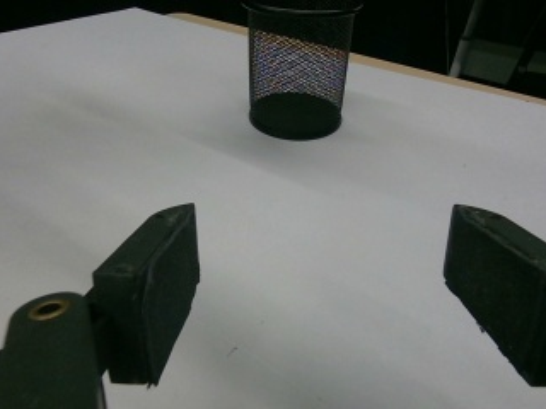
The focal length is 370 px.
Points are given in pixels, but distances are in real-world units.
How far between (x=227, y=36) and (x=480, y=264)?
0.513m

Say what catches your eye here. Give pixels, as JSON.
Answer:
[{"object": "mesh cup", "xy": [299, 72]}]

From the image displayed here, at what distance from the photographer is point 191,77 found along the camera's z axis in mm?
403

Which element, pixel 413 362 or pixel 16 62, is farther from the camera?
pixel 16 62

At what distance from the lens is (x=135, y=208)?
0.777 feet

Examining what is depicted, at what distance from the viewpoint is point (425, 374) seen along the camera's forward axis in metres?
0.156

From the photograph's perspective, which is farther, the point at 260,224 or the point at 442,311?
the point at 260,224

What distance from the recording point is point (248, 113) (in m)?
0.341

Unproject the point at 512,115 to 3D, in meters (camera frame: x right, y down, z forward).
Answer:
(0.233, -0.087, 0.348)

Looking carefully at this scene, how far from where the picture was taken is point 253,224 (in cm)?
22.8

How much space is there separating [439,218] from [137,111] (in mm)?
269

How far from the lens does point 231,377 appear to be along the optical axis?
15.5 cm

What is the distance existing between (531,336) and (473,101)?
36.7 centimetres

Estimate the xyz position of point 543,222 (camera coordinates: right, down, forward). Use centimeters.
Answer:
(17.6, 1.2, 23.2)

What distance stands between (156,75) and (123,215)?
22.7cm

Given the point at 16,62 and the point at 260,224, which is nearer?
the point at 260,224

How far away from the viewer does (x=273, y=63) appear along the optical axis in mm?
272

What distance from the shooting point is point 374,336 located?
170 millimetres
